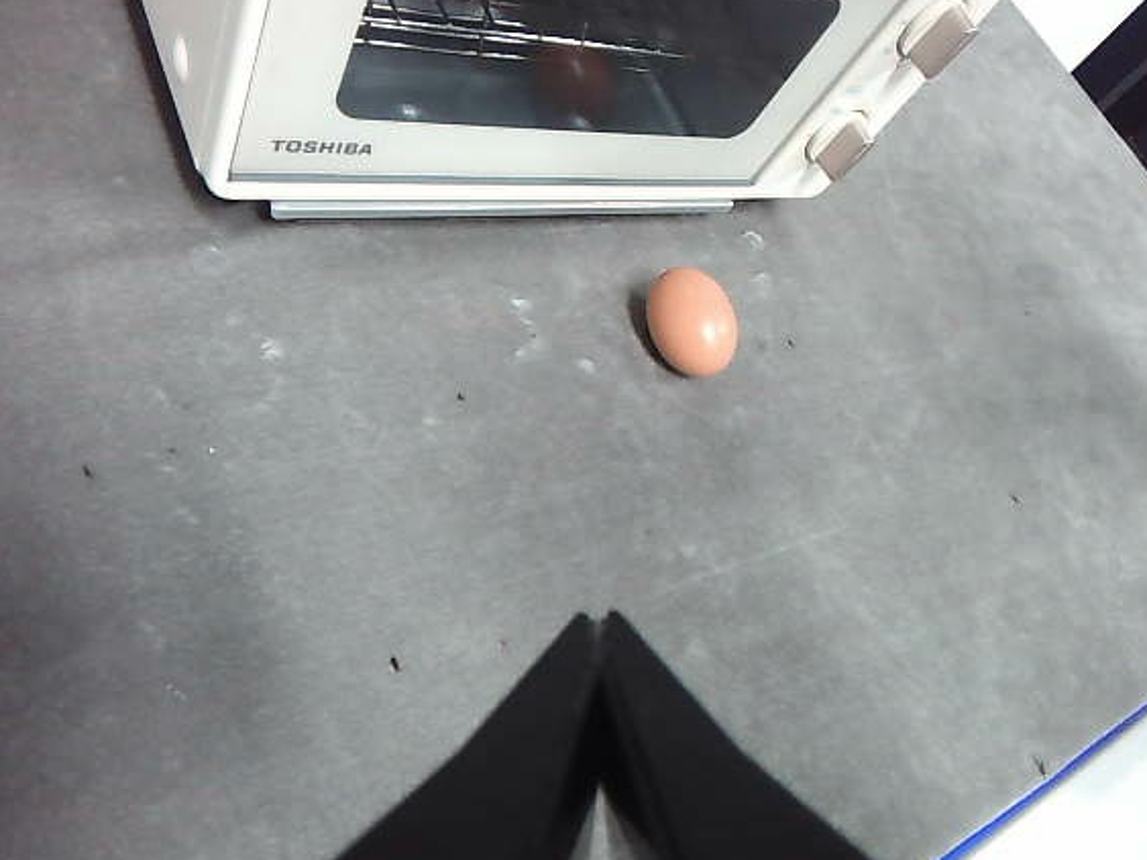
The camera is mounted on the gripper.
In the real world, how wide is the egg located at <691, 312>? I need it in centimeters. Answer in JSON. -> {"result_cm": 4.8}
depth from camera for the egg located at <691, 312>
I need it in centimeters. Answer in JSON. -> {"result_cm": 46.9}
